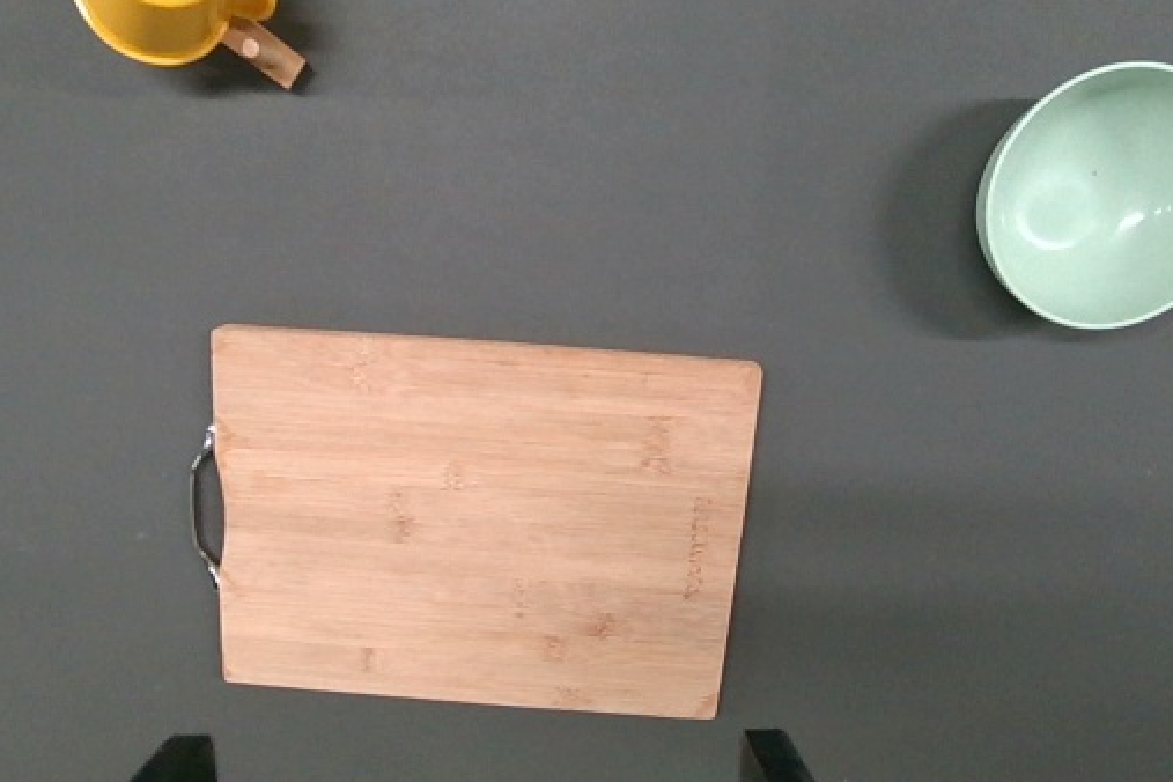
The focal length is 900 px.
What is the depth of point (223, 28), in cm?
46.8
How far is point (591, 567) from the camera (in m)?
0.567
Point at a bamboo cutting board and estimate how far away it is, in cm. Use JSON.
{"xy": [484, 524], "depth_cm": 56.1}
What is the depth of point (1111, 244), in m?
0.504
